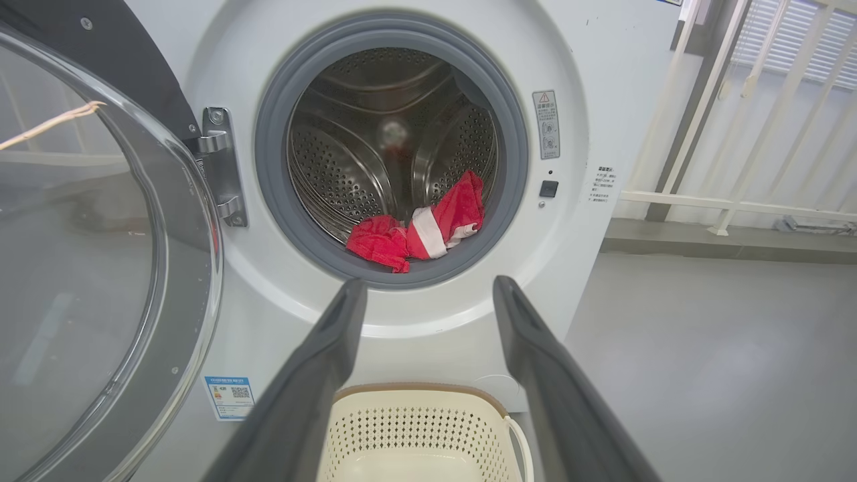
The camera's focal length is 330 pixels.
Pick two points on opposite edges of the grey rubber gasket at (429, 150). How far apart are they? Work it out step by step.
Actual span ≈ 34.0 cm
Endpoints: (255, 150), (527, 150)
Span in the image = 527 − 255 = 272 px
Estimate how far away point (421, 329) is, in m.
0.535
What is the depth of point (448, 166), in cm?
79.0
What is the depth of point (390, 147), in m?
0.764
